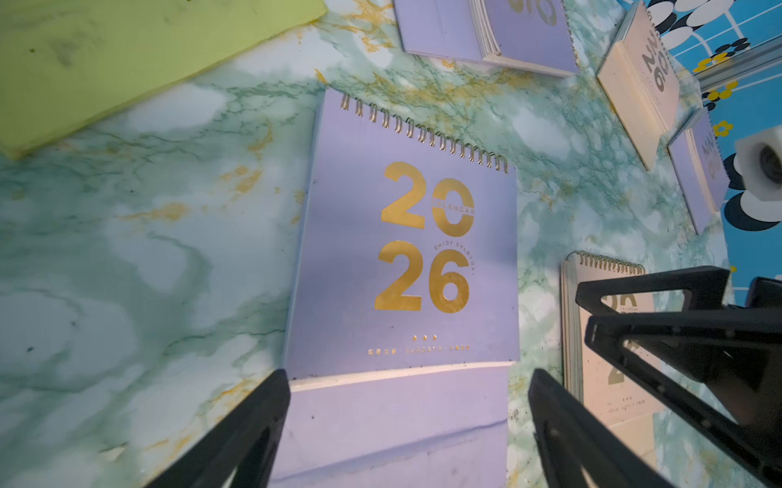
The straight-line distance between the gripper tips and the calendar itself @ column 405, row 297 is 6.7 centimeters.
